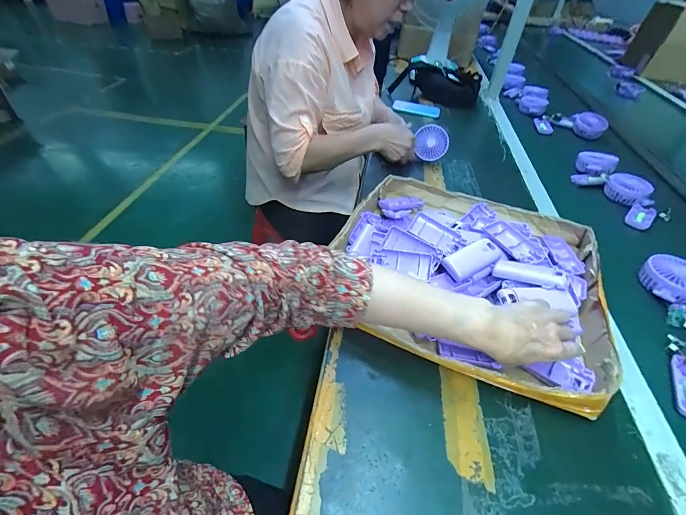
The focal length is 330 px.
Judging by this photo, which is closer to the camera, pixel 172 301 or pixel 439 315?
pixel 172 301

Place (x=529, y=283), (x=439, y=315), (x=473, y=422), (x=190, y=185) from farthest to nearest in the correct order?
(x=190, y=185)
(x=529, y=283)
(x=473, y=422)
(x=439, y=315)

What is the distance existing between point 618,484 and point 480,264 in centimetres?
29.8

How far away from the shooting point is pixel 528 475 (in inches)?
14.58

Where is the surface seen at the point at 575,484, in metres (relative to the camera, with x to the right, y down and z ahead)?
(0.256, 0.250, 0.366)

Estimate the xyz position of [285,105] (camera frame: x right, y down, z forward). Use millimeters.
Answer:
(-123, -324, 708)

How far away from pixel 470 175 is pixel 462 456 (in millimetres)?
713

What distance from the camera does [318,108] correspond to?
780mm

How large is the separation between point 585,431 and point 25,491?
521 millimetres

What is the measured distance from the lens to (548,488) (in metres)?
0.363

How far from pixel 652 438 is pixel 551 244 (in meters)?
0.332

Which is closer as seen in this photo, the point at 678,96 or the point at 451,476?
the point at 451,476

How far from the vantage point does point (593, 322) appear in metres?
0.482

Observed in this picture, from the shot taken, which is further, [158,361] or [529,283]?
[529,283]

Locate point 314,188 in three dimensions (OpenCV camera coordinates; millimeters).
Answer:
(-81, -197, 947)

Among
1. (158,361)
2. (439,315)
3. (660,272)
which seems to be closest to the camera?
(158,361)

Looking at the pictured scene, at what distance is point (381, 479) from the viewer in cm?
35.7

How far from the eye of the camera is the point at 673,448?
0.403 metres

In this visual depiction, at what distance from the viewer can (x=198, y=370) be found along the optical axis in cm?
25.4

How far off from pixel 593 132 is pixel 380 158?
788mm

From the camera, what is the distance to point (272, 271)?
286 mm

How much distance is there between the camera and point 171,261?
0.226m

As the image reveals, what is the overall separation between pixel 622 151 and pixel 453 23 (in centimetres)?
86.7
